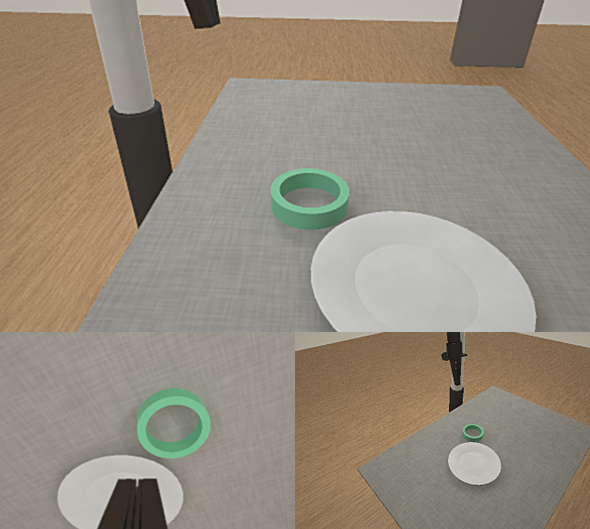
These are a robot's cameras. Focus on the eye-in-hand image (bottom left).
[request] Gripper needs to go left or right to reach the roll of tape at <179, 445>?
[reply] Right
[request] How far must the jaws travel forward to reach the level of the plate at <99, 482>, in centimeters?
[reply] About 24.1 cm
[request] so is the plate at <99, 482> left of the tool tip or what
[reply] Yes
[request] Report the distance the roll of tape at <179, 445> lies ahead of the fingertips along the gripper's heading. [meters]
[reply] About 0.230 m
